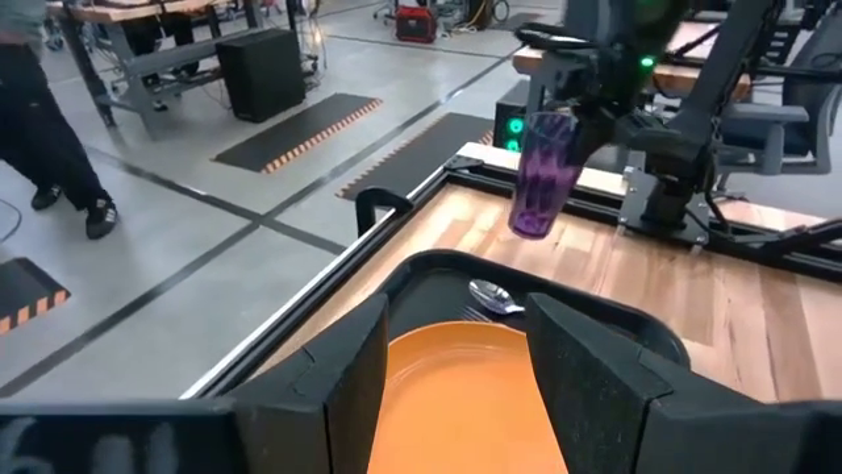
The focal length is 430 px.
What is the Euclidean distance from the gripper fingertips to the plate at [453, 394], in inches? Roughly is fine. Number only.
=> 14
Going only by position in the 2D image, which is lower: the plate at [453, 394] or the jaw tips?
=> the plate at [453, 394]
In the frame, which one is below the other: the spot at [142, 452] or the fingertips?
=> the spot at [142, 452]
